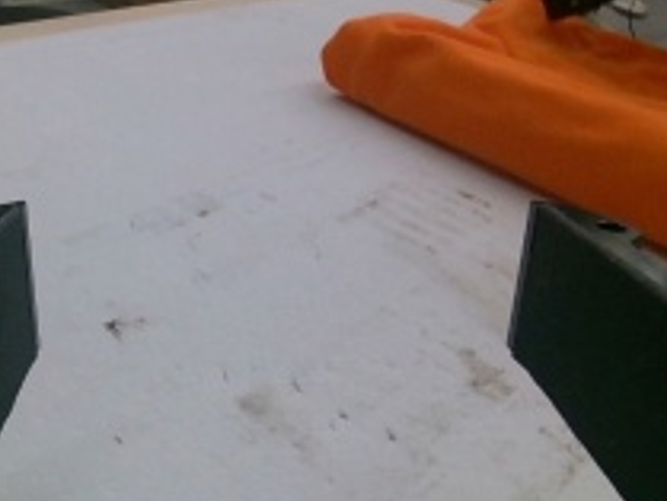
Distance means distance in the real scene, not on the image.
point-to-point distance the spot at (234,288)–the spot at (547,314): 14.6 cm
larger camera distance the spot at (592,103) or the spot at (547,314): The spot at (592,103)
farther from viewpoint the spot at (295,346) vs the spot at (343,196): The spot at (343,196)
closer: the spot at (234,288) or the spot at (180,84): The spot at (234,288)
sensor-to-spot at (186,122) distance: 33.8 cm
